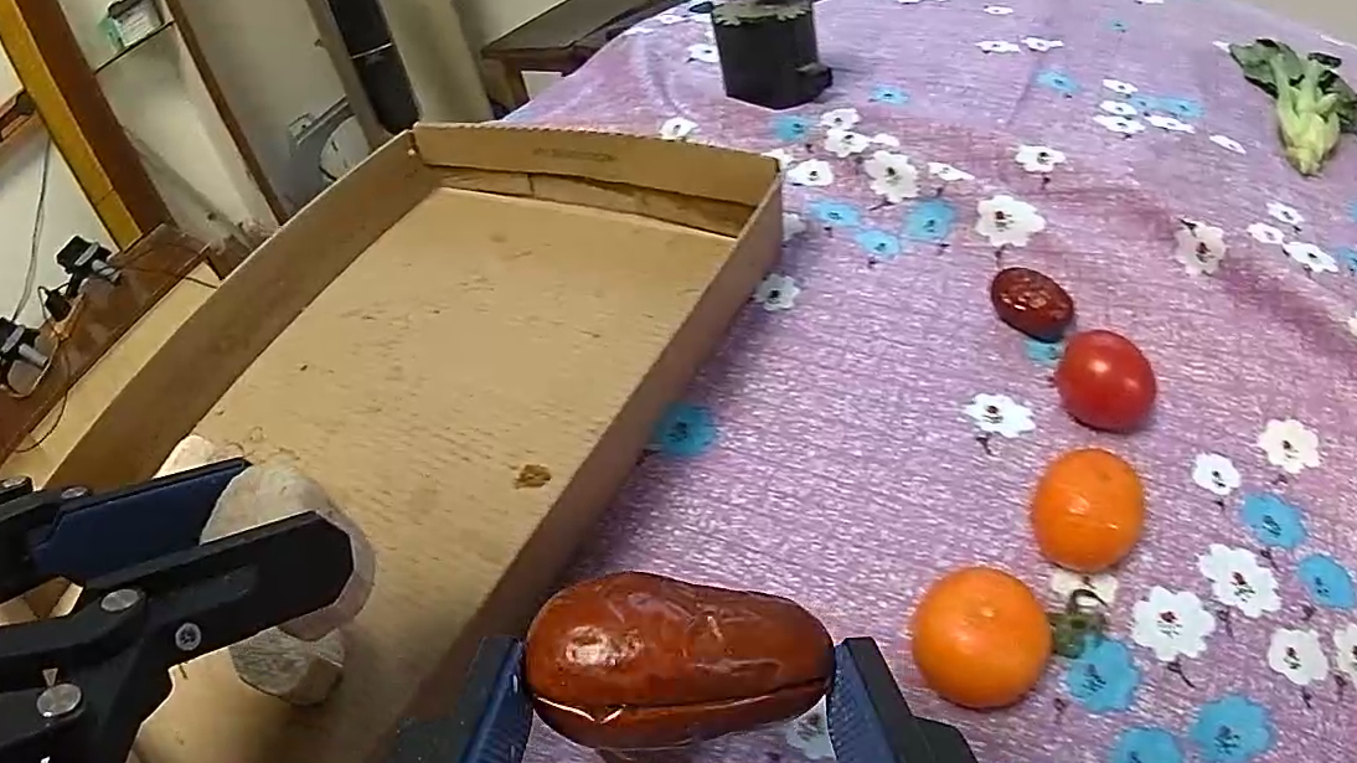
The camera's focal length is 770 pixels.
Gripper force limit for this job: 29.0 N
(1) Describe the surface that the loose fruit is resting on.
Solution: The fruit rests on a purple-pink cloth printed with white and blue flowers.
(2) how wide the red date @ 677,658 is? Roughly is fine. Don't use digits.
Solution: three centimetres
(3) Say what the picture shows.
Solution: Robot grippers work over a flowered cloth with a shallow cardboard box, two orange fruits, a red tomato-like item, wrinkled reddish-brown fruit and a leafy green vegetable.
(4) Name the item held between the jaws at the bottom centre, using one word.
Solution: Date
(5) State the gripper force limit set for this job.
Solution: 29.0 N
